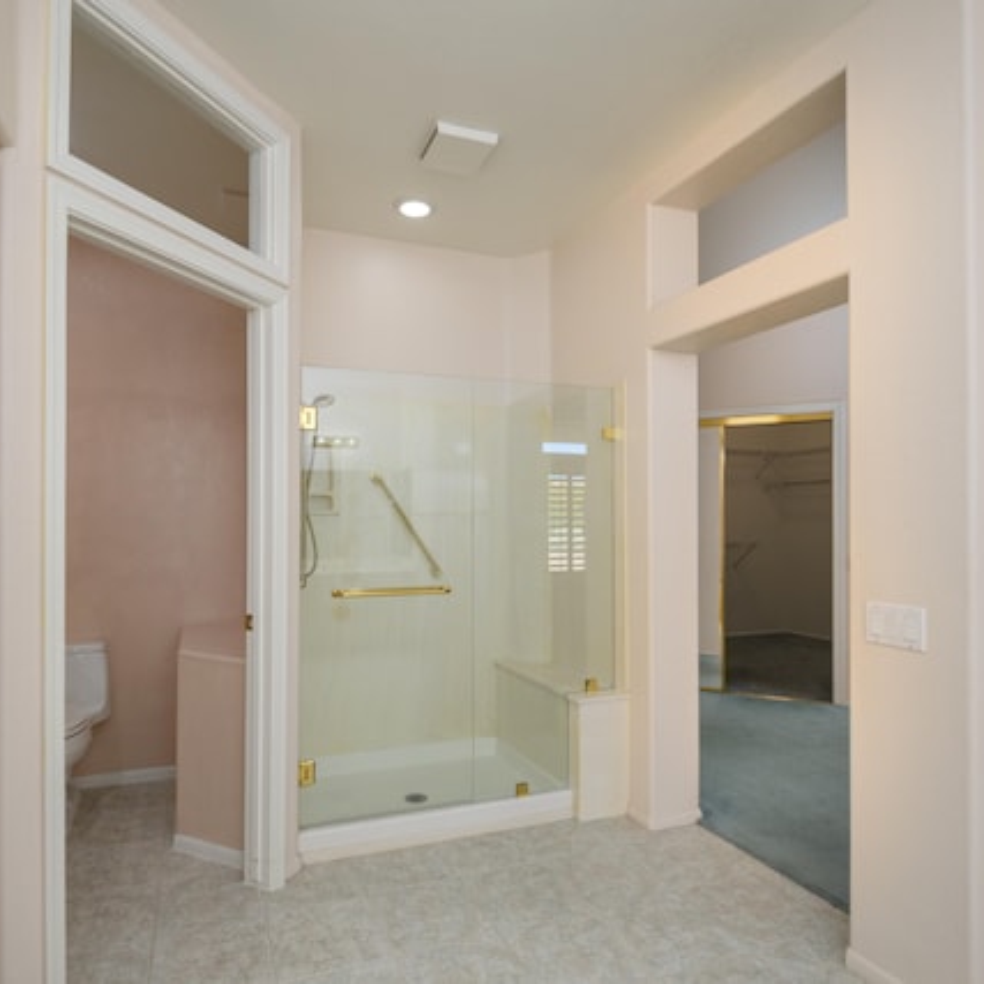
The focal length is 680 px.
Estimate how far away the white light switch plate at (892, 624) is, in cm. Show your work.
Edge pixels: (865, 626), (927, 626)
True size ≈ 17.0 cm
Size in pixels = 927 − 865 = 62 px
Depth = focal length × true size / size in pixels = 680 × 17.0 / 62 = 186.5 cm
